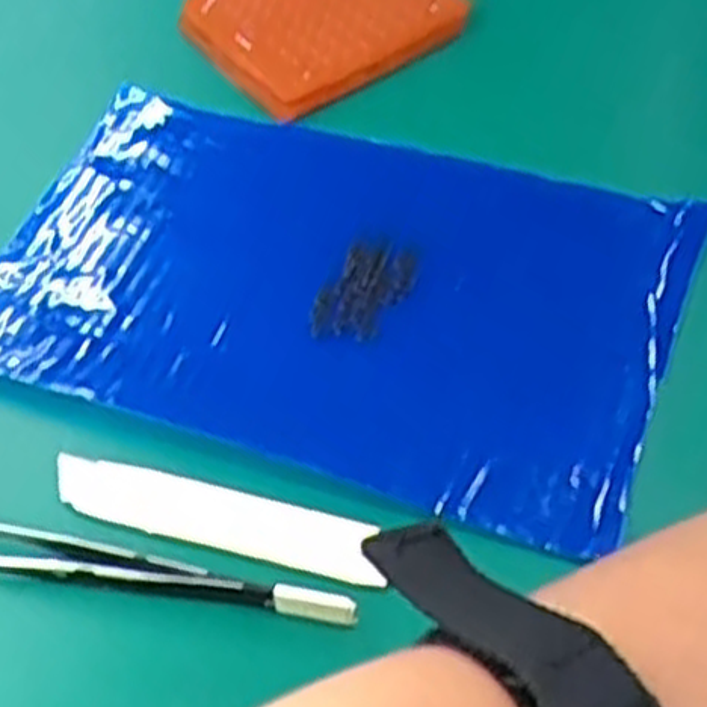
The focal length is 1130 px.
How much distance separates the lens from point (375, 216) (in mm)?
391

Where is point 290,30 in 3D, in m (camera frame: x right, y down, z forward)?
(-0.025, -0.128, 0.457)

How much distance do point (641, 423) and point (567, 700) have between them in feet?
0.54

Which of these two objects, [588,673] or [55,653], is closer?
[588,673]

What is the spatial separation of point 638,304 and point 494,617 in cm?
17.6

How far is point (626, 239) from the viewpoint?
0.38 meters

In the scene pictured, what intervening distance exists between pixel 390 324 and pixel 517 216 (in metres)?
0.06

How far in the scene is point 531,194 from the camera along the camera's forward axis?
1.301 ft

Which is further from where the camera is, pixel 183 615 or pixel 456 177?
pixel 456 177

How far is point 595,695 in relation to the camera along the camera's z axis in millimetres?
197

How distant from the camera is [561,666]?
19.8cm

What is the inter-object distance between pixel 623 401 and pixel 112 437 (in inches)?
6.03

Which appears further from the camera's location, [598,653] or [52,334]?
[52,334]

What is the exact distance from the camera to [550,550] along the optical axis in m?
0.31

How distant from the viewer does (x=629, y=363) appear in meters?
0.35

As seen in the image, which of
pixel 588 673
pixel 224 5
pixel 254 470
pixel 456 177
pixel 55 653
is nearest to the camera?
pixel 588 673

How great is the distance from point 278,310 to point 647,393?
0.12 m

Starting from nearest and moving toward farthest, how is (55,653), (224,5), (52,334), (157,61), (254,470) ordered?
(55,653), (254,470), (52,334), (224,5), (157,61)

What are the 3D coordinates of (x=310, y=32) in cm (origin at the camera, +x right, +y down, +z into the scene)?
(-1.7, -12.7, 45.6)

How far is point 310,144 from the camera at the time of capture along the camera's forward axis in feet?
1.38

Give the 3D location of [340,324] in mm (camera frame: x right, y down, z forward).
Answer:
(-4, -9, 366)

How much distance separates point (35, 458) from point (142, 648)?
2.81 inches

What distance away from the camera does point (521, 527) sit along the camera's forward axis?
313 millimetres
